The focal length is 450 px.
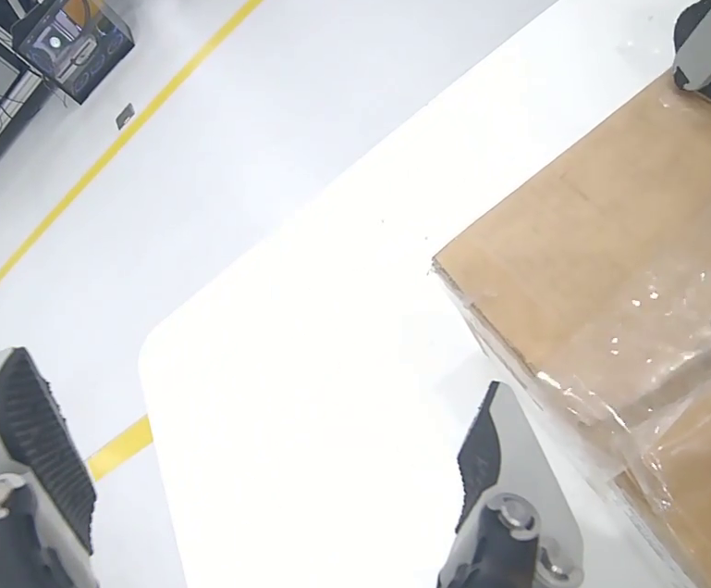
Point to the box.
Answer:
(658,258)

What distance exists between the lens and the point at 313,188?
4.641ft

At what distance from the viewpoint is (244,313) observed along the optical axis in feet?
1.697

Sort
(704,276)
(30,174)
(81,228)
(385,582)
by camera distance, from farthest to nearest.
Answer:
(30,174) > (81,228) > (385,582) > (704,276)

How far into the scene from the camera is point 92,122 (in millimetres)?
2253

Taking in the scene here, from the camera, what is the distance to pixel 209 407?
1.581 feet

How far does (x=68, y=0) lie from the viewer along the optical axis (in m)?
2.165

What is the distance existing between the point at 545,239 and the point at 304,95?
1.541 m

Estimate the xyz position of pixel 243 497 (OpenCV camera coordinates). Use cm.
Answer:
(-11.1, 20.7, 41.9)

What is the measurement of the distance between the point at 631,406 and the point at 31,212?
2802 mm

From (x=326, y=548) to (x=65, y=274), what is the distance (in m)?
1.984

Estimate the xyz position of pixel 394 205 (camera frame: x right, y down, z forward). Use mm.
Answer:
(38, -91, 496)

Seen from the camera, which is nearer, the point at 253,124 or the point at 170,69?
the point at 253,124

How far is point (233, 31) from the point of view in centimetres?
198.6

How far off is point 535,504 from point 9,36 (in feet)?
10.742

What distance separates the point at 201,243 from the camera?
5.040 feet

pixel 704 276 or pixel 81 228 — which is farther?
pixel 81 228

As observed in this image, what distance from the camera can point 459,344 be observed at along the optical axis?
40.9cm
